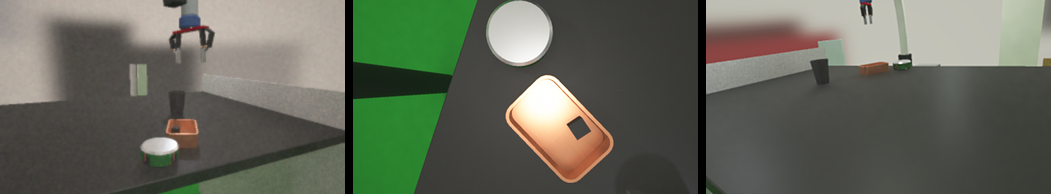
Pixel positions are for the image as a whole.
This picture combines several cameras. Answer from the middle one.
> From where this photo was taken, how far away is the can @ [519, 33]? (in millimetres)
roughly 302 millimetres
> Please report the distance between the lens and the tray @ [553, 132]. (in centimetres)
roughly 33.7 centimetres
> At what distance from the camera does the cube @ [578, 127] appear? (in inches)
roughly 12.3 inches
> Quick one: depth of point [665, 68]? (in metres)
roughly 0.327 metres
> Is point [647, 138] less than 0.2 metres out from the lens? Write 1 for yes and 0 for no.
0
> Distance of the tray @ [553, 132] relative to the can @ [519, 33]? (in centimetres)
roughly 14.2 centimetres
